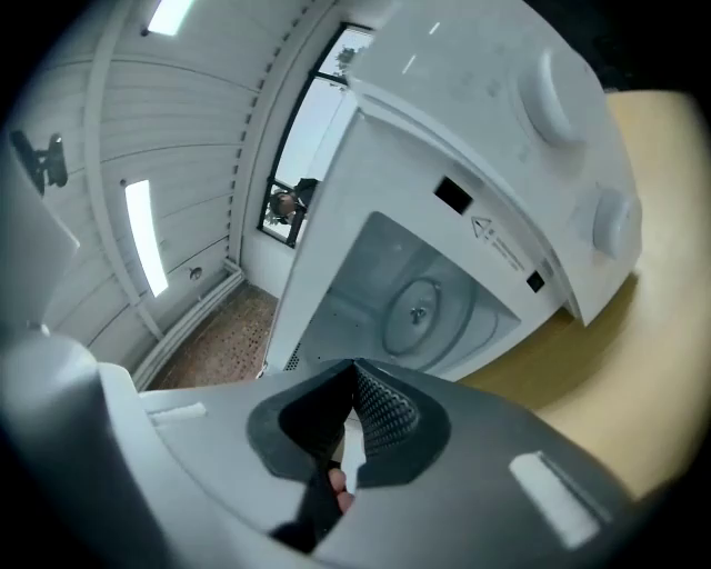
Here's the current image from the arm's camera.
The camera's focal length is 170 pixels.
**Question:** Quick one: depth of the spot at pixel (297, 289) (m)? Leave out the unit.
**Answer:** 0.134

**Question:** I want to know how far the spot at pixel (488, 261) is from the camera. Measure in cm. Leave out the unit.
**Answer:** 9.4

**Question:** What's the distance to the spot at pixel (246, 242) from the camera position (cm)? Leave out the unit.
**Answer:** 264.0

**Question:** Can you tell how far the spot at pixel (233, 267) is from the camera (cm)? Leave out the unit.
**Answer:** 277.8

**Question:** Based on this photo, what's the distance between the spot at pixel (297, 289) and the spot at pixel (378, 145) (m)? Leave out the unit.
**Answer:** 0.115

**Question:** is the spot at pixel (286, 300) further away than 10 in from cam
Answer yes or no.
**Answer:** no

